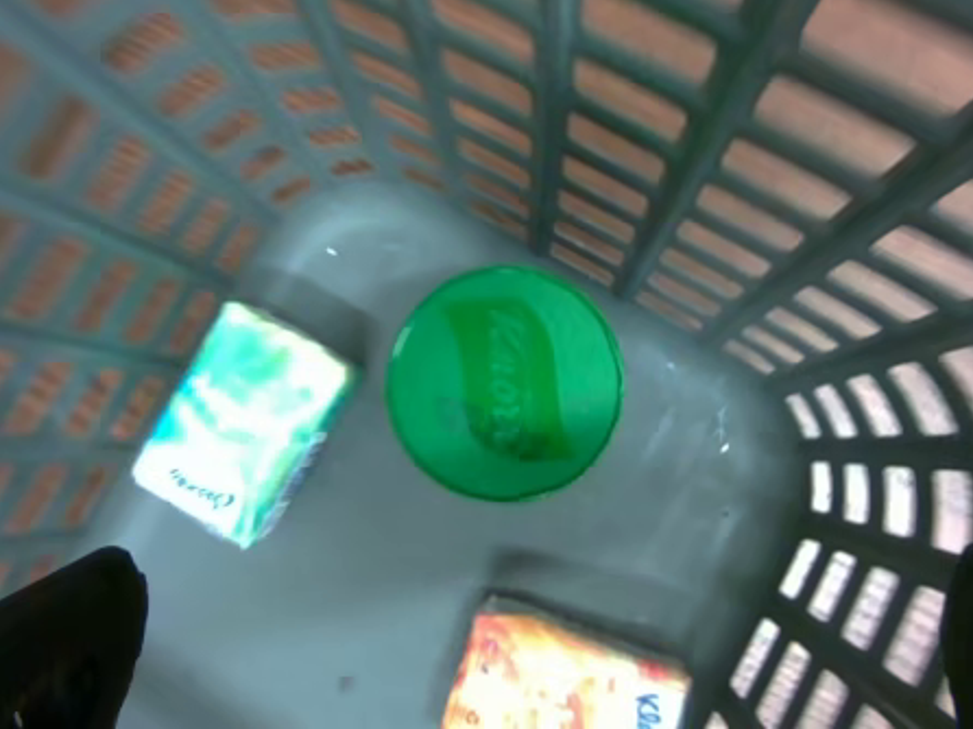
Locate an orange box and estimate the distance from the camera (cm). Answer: [563, 692], 23.5cm
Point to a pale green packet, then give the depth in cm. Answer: [243, 424], 25.1cm
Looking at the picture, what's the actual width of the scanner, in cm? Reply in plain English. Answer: I can't tell, because I don't see any scanner.
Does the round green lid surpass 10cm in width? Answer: no
